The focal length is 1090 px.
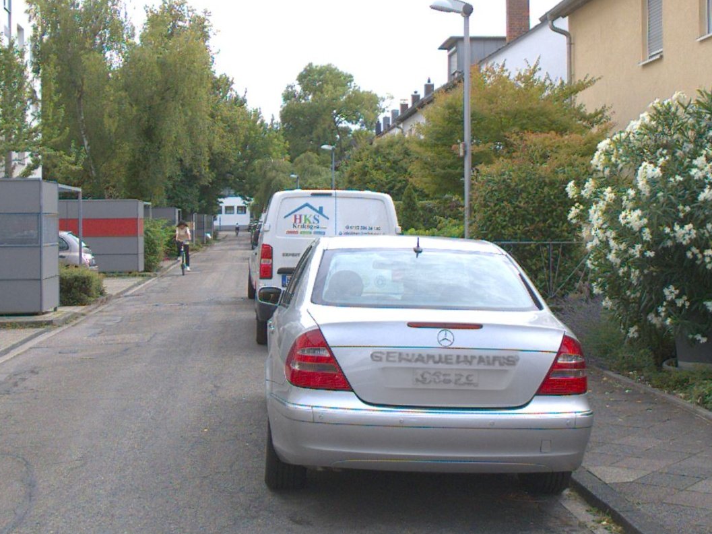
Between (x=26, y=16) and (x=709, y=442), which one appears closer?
(x=709, y=442)

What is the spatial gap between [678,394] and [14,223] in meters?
13.0

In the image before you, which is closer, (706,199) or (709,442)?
(709,442)

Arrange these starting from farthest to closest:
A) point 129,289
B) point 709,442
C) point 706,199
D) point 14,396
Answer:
point 129,289
point 14,396
point 706,199
point 709,442

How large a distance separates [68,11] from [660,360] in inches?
1680

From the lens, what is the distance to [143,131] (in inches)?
1980

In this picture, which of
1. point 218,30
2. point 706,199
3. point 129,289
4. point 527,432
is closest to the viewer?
point 527,432

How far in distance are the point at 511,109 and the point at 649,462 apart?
1229 cm

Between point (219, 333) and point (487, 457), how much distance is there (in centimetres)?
1021

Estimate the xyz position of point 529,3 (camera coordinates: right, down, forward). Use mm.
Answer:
(6256, -9084, 39216)

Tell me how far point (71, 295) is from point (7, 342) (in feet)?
21.9

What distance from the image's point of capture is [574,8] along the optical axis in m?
23.4

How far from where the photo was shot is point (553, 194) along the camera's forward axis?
50.1 ft

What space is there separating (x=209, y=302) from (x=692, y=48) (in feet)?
33.2

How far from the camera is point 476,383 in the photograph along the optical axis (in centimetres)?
550

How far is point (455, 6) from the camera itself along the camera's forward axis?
15.7 metres

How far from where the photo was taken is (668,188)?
940cm

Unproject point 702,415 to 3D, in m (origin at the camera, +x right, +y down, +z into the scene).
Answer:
(2.59, 1.05, 8.34)

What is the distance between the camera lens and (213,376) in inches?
436

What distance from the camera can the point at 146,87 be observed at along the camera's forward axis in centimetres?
4706

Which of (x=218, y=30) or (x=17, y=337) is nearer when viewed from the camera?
(x=17, y=337)

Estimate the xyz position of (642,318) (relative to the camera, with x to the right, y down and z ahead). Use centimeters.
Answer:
(267, 46, 1033)

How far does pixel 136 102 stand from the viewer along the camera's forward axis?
157 ft
